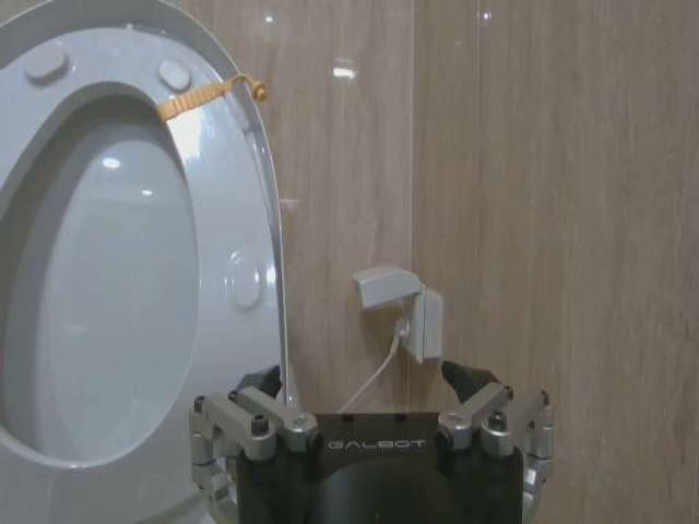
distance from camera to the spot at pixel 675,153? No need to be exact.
31 centimetres.
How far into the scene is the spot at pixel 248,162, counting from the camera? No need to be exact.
39 centimetres.
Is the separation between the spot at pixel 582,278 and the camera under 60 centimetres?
Yes.
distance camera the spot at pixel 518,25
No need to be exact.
51 centimetres.
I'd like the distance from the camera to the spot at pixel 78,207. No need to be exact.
39 centimetres.
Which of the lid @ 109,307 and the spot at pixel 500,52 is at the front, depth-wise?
The lid @ 109,307.
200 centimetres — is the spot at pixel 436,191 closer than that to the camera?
Yes.
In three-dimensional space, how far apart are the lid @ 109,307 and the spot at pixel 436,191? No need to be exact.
59 centimetres.
